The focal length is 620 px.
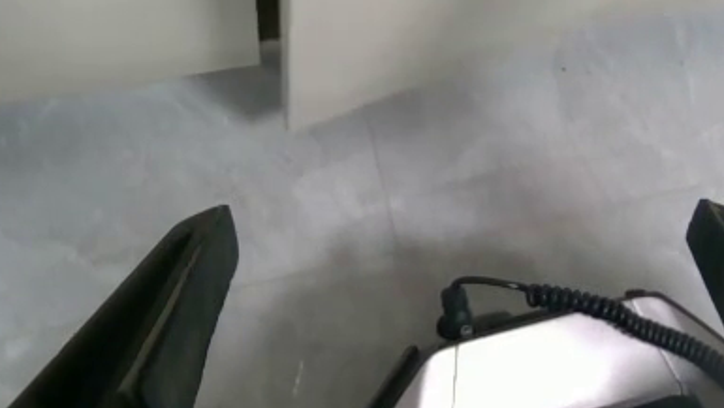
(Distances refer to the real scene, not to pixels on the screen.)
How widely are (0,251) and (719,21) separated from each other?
1.03m

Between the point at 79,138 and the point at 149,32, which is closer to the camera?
the point at 149,32

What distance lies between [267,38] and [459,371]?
38.2 centimetres

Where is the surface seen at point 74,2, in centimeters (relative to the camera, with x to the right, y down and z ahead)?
(-22.0, -15.4, 50.9)

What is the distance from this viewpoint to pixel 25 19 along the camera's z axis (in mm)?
517

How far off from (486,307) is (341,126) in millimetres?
337

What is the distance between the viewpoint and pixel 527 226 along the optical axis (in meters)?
0.81

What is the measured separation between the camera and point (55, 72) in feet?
2.00

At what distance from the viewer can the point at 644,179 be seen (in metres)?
0.85

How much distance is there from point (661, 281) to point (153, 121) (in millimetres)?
697

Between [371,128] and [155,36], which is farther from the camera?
[371,128]

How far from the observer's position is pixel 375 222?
78.7 centimetres

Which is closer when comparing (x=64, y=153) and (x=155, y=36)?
(x=155, y=36)

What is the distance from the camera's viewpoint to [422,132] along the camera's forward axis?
2.685 feet

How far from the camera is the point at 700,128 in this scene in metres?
0.88

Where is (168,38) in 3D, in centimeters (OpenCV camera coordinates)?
(-17.7, -15.1, 59.8)

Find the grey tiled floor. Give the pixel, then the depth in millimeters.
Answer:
[576,151], 842 millimeters

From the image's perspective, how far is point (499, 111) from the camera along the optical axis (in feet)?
2.75
